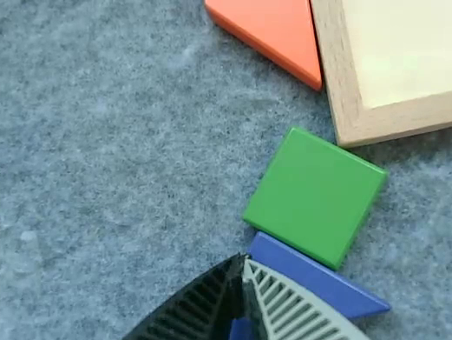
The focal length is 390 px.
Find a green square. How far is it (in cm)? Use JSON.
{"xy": [313, 197], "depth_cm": 12.5}
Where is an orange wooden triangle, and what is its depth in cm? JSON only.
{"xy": [277, 28], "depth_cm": 13.1}
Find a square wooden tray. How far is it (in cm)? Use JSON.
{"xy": [412, 67], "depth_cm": 13.1}
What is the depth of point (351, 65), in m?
0.13
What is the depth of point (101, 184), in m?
0.14
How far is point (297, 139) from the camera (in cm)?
12.8
